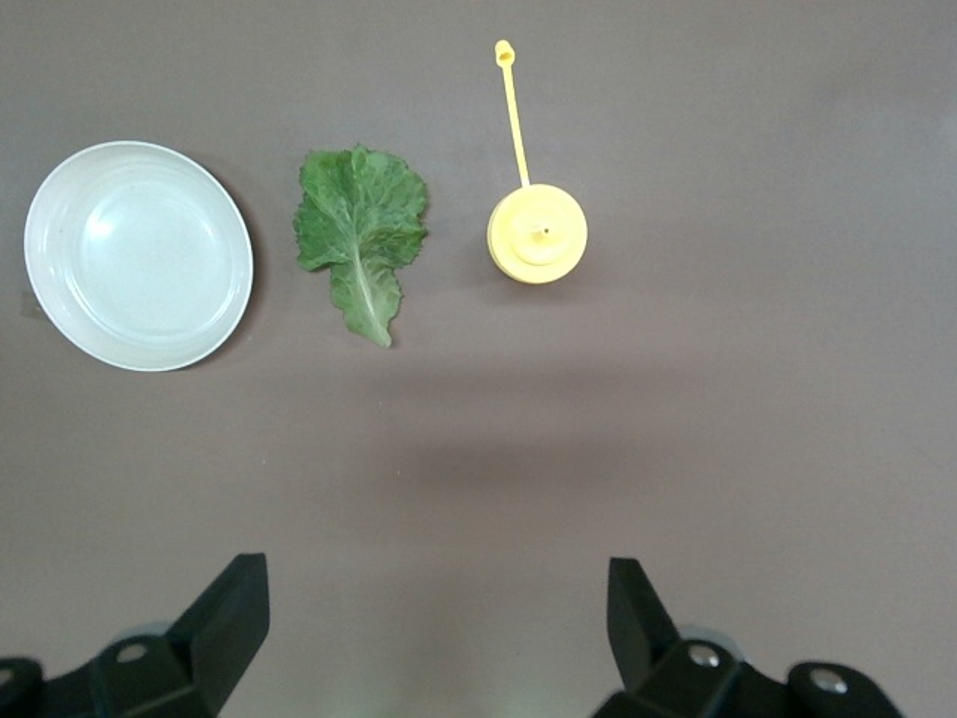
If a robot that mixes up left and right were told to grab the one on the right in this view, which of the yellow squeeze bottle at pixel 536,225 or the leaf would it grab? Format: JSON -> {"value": "the leaf"}
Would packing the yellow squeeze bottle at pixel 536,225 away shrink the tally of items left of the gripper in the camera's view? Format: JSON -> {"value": "no"}
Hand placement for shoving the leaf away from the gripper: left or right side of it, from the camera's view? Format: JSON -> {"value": "right"}
